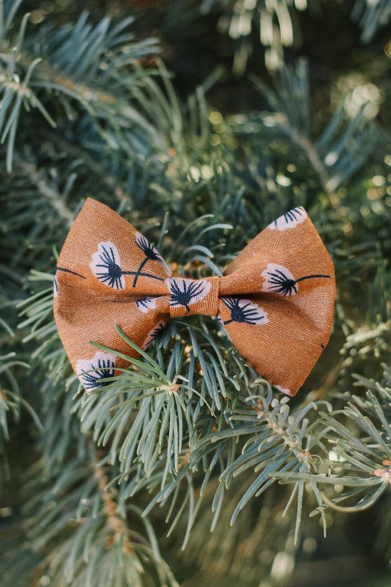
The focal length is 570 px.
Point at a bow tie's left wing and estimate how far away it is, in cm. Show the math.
Location: (107, 292)
Edges: (100, 385), (110, 209)
Span in the image = √((110 − 100)² + (385 − 209)²) = 176 px
Real span ≈ 6.7 cm
Depth = focal length × real span ÷ span in the image = 570 × 6.7 ÷ 176 = 21.7 cm
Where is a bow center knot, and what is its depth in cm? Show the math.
Location: (193, 296)
Edges: (170, 297), (217, 294)
Span in the image = √((217 − 170)² + (297 − 294)²) = 47 px
Real span ≈ 1.8 cm
Depth = focal length × real span ÷ span in the image = 570 × 1.8 ÷ 47 = 21.8 cm
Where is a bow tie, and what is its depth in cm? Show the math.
Location: (150, 296)
Edges: (54, 289), (333, 302)
Span in the image = √((333 − 54)² + (302 − 289)²) = 279 px
Real span ≈ 10.5 cm
Depth = focal length × real span ÷ span in the image = 570 × 10.5 ÷ 279 = 21.5 cm
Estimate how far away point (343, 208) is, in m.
0.289
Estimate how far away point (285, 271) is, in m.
0.212
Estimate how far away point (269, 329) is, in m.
0.213
